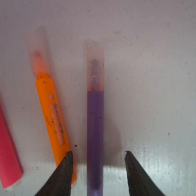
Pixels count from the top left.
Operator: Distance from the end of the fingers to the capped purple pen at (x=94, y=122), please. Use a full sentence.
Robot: The capped purple pen at (x=94, y=122) is located 1.2 in from the end effector's fingertips.
